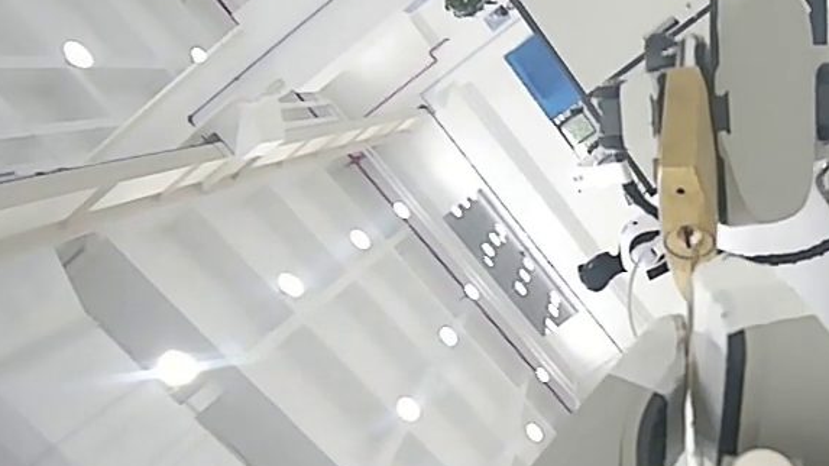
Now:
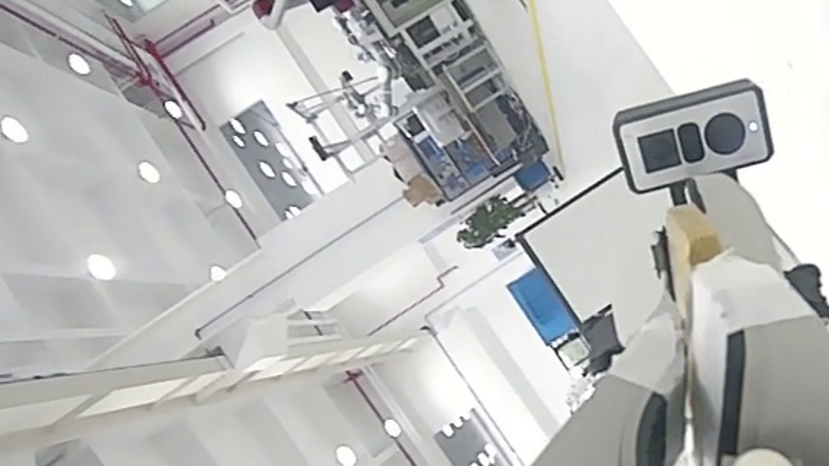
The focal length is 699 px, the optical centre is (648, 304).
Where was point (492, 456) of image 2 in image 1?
[503, 235]
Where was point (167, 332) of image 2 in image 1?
[159, 120]
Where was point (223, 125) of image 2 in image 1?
out of view
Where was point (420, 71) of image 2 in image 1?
out of view
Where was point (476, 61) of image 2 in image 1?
out of view
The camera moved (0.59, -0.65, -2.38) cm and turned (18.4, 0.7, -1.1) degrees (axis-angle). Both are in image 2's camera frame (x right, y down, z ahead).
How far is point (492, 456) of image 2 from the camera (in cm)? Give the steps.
In image 1: (503, 235)
Lens distortion: small
Corrected for the turn = (503, 235) rotated by (-18.4, -0.7, 1.1) degrees = (490, 459)
Disparity in y = 459 - 456 = 3 px, too small to triangulate
Estimated depth: about 634.0 cm
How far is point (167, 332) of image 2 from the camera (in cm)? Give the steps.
In image 1: (159, 120)
Lens distortion: too large to triangulate
Estimated depth: about 448.9 cm
